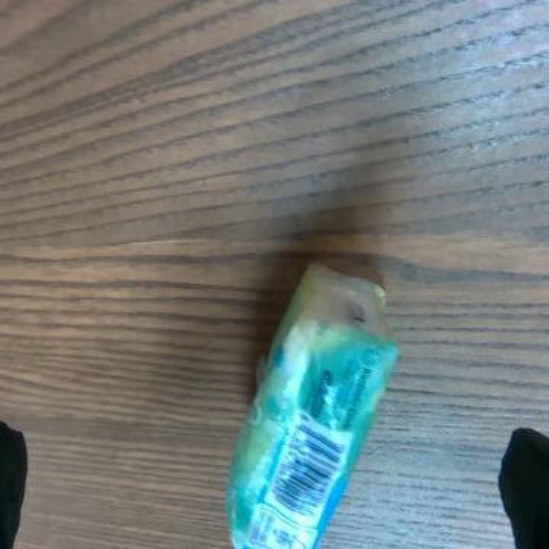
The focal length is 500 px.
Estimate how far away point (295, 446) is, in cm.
13.0
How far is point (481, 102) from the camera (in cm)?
14.5
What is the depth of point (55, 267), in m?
0.194
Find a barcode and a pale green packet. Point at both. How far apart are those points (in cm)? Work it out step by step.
Barcode: pixel (308, 470), depth ≈ 13.1 cm
Pale green packet: pixel (333, 357), depth ≈ 12.0 cm
Offset across the image ≈ 3.2 cm
Depth offset = 13.1 - 12.0 = 1.1 cm
Straight-line distance = √(offset across the image² + depth offset²) = √(3.2² + 1.1²) = 3.4 cm
